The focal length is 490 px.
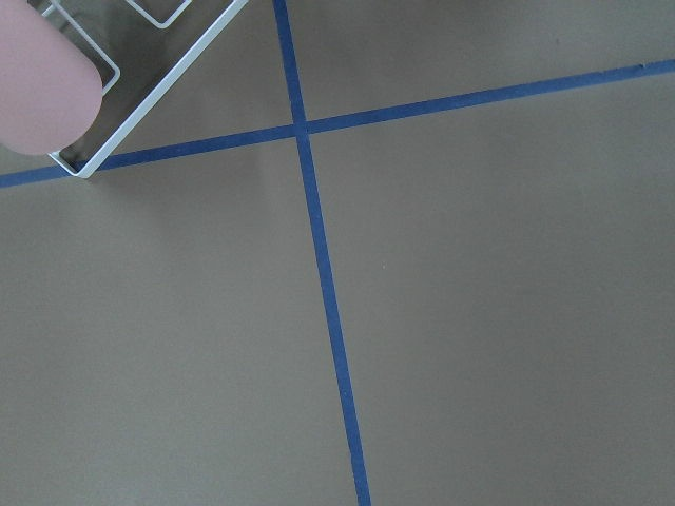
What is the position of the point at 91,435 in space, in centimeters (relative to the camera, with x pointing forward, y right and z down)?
(37.7, -19.0, 13.9)

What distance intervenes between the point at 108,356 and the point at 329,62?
0.927 ft

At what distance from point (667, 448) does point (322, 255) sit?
12.03 inches

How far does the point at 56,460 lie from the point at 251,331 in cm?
18.1

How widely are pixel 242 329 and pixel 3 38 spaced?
0.232 m

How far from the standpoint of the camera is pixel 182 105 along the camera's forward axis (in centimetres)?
37.6

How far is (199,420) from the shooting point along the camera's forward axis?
37.7 centimetres

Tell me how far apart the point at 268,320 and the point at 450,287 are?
0.467ft

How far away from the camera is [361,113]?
0.375 m

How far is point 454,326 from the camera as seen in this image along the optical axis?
0.377 meters

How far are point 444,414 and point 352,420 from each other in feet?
0.232

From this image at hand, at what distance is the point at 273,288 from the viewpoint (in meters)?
0.377

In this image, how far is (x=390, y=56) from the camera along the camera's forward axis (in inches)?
14.77

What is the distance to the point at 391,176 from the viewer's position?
37.6 cm

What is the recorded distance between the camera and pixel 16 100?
269mm

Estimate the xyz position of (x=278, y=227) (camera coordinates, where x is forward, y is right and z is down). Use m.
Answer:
(0.376, -0.045, -0.022)

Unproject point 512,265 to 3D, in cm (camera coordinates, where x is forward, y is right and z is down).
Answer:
(37.6, 13.3, 0.7)

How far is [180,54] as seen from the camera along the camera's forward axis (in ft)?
1.226
